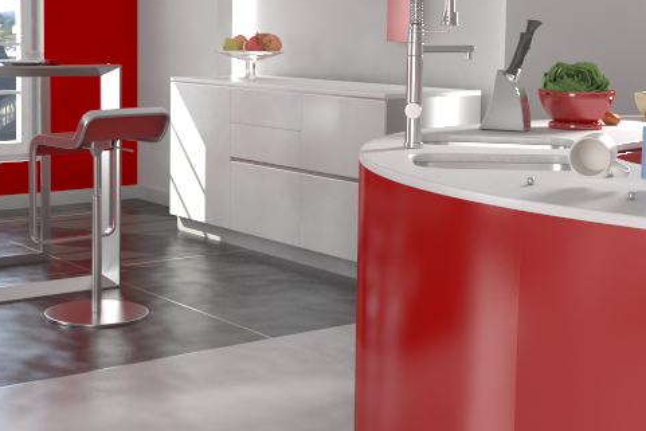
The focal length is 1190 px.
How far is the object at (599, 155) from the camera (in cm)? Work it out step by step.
Opposite edges: (569, 163), (625, 163)
Physical span ~ 10.9 cm
Apparent span = 625 - 569 = 56 px
Depth = focal length * physical span / apparent span = 1190 * 10.9 / 56 = 231.6 cm
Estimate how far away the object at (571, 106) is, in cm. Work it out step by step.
Opposite edges: (538, 94), (614, 97)
Physical span ~ 23.4 cm
Apparent span = sqrt((614 - 538)**2 + (97 - 94)**2) = 76 px
Depth = focal length * physical span / apparent span = 1190 * 23.4 / 76 = 366.4 cm
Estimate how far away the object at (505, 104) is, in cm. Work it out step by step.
Opposite edges: (503, 70), (503, 131)
Physical span ~ 18.1 cm
Apparent span = 131 - 70 = 61 px
Depth = focal length * physical span / apparent span = 1190 * 18.1 / 61 = 353.1 cm
